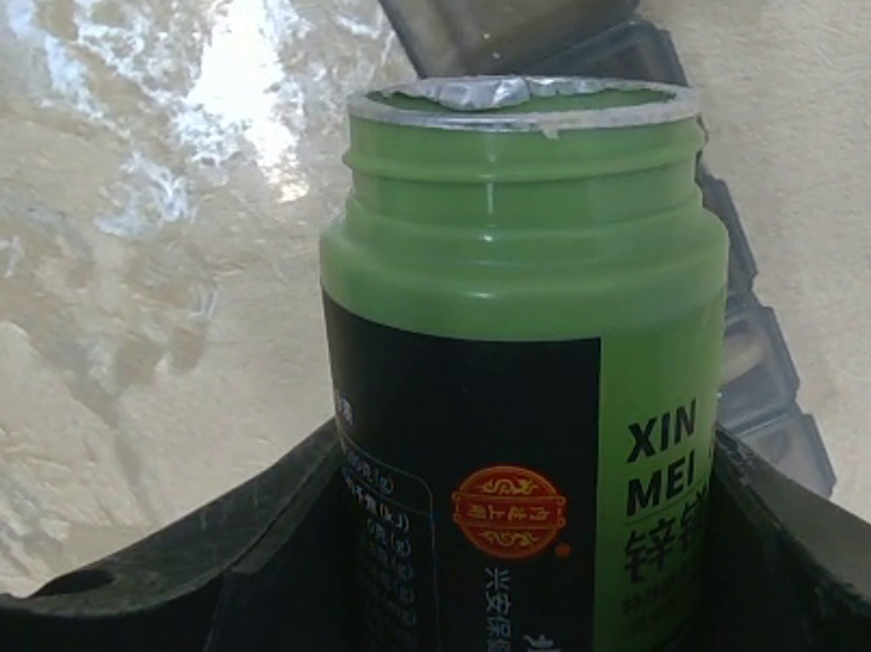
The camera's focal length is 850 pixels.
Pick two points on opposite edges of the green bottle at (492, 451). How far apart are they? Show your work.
True size ≈ 4.5 cm
Edge pixels: (344, 451), (709, 451)
Size in the image = 709 - 344 = 365 px
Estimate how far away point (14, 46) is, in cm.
15.3
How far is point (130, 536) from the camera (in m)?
0.211
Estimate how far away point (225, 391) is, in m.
0.191
